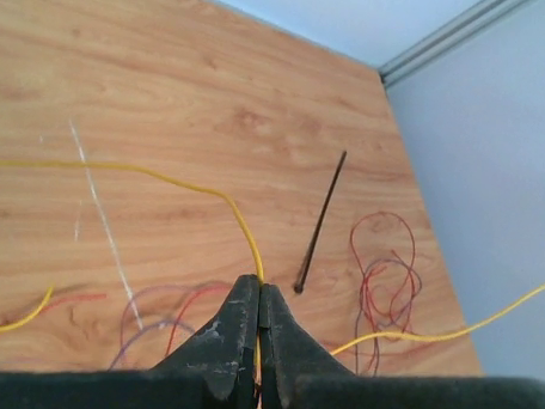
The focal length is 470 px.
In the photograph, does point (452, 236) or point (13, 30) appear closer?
point (13, 30)

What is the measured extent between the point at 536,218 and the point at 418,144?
0.759 ft

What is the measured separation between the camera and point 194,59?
0.493 meters

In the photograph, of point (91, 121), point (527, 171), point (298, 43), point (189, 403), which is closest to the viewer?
point (189, 403)

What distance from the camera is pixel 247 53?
56.6 centimetres

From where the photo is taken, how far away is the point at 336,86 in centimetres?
69.4

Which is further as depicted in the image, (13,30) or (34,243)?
(13,30)

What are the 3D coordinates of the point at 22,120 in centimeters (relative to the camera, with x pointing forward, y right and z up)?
(33.2, -18.0, 6.0)

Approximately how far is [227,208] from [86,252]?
0.150 meters

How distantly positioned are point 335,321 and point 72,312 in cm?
28.1

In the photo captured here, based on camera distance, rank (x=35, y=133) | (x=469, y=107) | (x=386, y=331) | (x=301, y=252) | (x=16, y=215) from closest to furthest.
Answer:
(x=16, y=215) → (x=35, y=133) → (x=301, y=252) → (x=386, y=331) → (x=469, y=107)

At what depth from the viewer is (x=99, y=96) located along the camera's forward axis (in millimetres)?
389

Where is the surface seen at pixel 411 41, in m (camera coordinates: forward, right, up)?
(0.819, 0.237, 0.278)

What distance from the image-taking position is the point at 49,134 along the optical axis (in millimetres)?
343

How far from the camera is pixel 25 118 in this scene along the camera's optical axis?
334 millimetres

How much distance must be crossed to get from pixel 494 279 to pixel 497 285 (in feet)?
0.035

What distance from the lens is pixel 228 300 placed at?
0.122 meters

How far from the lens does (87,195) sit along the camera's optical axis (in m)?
0.346

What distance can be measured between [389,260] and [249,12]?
37.6 centimetres

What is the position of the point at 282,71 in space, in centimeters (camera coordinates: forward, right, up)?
(60.6, 1.3, 16.9)

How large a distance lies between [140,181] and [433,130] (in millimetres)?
603

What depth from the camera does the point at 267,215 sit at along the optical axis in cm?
48.0

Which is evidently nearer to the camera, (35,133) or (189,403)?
(189,403)
